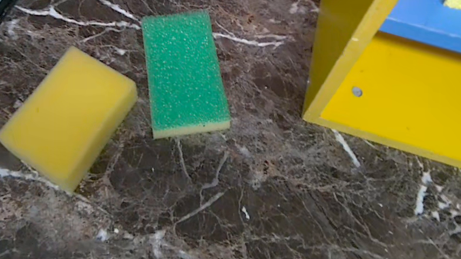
Q: Would a ruler show the smooth yellow foam block at (56, 134) as wider than 3 centimetres?
A: yes
Q: What's the actual width across the bright green sponge at (185, 80)? [cm]
A: 6.5 centimetres wide.
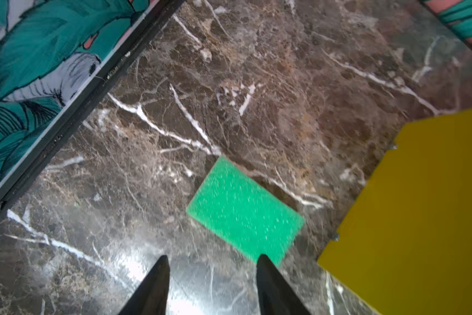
Q: Would a ruler show the green sponge as wider than 10 centimetres?
A: no
